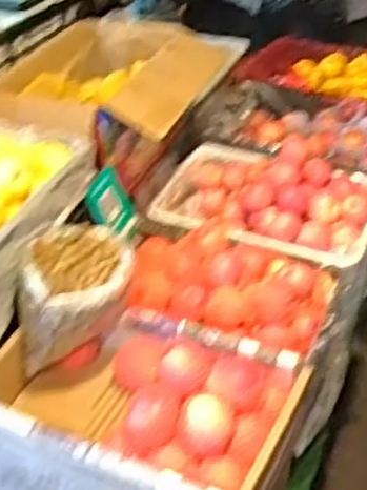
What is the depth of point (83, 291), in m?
1.186
